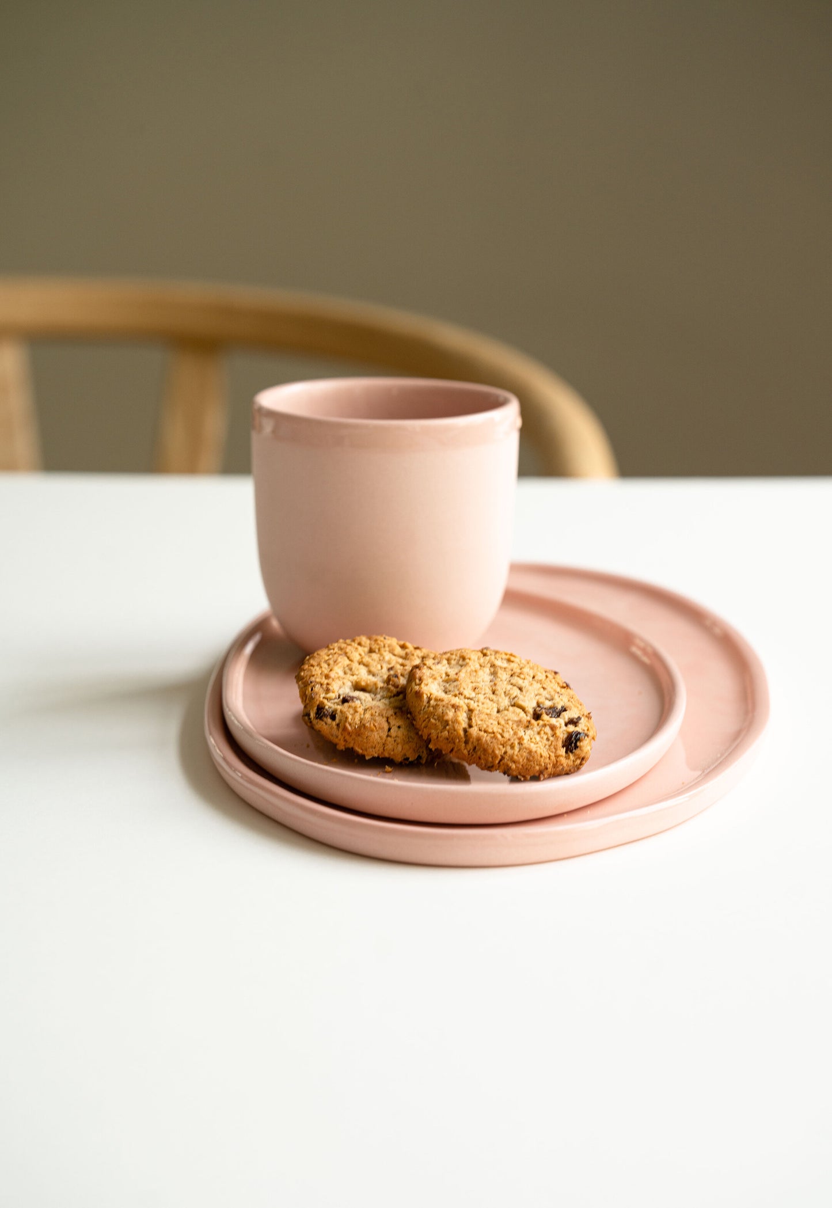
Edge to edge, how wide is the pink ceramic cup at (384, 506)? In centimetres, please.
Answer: About 9.0 cm across.
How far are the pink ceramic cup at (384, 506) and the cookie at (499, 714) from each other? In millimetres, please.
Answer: I get 102 mm.
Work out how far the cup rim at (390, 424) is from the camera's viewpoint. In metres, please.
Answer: It's about 0.595 m away.
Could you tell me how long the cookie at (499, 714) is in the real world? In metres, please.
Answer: I'd put the cookie at (499, 714) at 0.060 m.
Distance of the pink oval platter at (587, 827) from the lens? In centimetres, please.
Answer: I'd estimate 52.3 cm.
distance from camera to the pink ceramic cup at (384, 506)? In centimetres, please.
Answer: 60.7 cm, roughly.
